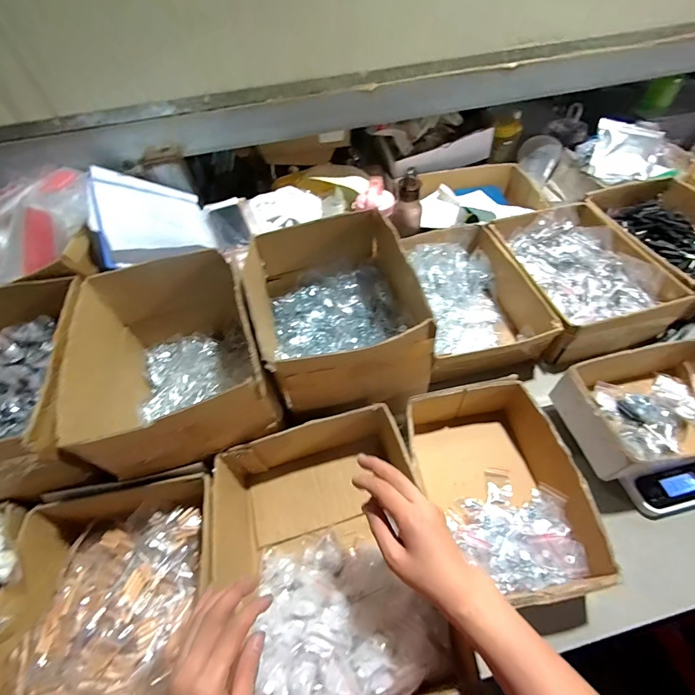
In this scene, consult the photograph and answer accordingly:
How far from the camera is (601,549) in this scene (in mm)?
458

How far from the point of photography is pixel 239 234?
0.744m

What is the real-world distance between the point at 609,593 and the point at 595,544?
0.484ft

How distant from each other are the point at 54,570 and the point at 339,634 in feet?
1.346

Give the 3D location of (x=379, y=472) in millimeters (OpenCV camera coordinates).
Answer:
(38, 147, 418)

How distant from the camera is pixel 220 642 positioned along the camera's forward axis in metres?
0.335

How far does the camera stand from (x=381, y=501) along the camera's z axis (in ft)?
1.310

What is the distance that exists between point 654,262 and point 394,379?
1.959ft

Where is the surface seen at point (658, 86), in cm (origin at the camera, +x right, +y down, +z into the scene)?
(96.9, -81.2, 110.4)

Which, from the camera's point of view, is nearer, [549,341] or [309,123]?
[549,341]

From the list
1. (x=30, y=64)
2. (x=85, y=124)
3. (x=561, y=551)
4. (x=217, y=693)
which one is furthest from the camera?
(x=85, y=124)

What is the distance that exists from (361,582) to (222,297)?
21.58 inches

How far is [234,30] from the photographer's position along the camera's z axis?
63.8cm

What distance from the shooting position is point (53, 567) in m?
0.500

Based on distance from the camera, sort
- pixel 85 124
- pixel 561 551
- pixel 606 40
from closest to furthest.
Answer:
pixel 561 551 → pixel 85 124 → pixel 606 40

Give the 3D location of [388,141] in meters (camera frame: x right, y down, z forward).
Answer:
(0.111, -0.555, 0.957)

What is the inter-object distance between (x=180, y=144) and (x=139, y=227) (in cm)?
23.0

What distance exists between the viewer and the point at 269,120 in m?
0.758

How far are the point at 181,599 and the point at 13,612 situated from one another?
202 millimetres

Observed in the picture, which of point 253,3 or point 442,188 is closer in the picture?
point 253,3

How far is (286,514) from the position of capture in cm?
58.6

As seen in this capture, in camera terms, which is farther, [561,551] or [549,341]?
[549,341]

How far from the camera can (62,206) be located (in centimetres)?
62.0
